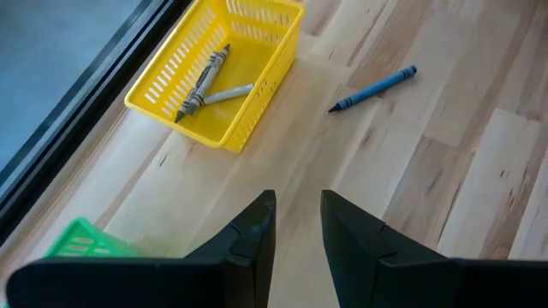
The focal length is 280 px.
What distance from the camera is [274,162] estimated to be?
26.2cm

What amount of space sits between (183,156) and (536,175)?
12.11 inches

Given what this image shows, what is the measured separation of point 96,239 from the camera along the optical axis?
0.780 ft

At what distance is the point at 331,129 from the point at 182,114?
0.155 meters

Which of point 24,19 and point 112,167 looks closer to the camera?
point 112,167

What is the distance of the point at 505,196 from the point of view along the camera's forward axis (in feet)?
0.706

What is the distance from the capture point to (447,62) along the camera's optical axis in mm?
263

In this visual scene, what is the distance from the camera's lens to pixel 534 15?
0.262 metres

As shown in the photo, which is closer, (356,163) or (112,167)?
(356,163)

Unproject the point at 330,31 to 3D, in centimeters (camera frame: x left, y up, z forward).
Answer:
(-6.0, 13.7, 30.2)

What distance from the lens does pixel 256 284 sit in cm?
6.1

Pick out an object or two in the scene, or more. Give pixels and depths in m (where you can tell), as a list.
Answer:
- yellow bin (248,85)
- blue crayon (372,88): 0.262 m

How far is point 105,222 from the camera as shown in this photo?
27.5cm

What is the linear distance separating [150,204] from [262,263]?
0.238m

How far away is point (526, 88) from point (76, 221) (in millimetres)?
392

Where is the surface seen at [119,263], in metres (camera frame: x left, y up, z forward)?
(0.019, -0.013, 0.034)

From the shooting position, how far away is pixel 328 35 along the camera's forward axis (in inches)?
11.83
